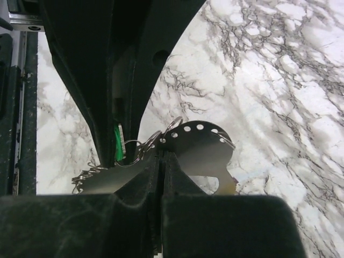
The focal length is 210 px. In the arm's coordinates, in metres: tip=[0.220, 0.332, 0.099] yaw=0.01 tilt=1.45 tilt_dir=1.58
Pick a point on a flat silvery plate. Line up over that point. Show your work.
Flat silvery plate: at (207, 153)
Where the gripper would land: (165, 158)
Gap right in the image: about 0.029 m
Gap up in the image: about 0.001 m
Image right, in the arm's axes = (cos(yaw), sin(yaw)) = (cos(0.01), sin(0.01)) = (1.000, 0.010)
Image up, in the arm's axes = (-sin(yaw), cos(yaw)) = (-0.010, 1.000)
Move = gap right * image right + gap up * image up = 0.029 * (1.000, 0.010) + 0.001 * (-0.010, 1.000) = (0.029, 0.001) m
Goal = tip + move = (0.220, 0.332) + (0.029, 0.001) = (0.249, 0.333) m
Length of the move = sqrt(0.029^2 + 0.001^2) = 0.029 m
Lined up before the move (within 0.02 m)? 0.029 >= 0.02, so no
